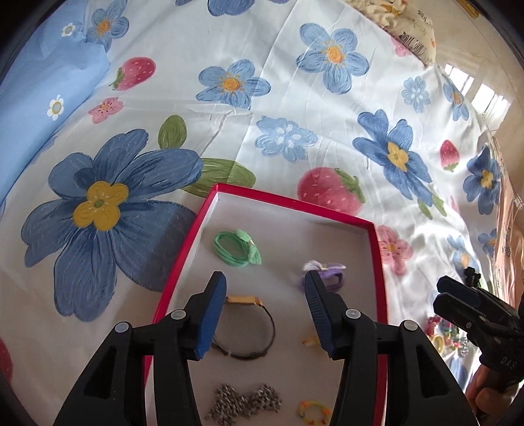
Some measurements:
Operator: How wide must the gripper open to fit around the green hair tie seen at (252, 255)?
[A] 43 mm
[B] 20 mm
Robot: [A] 43 mm
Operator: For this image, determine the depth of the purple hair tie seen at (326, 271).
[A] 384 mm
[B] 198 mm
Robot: [B] 198 mm
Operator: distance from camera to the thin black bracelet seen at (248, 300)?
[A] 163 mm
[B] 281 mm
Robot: [A] 163 mm
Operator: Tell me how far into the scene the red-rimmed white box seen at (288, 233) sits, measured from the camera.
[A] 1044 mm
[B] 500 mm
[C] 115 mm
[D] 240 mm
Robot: [D] 240 mm
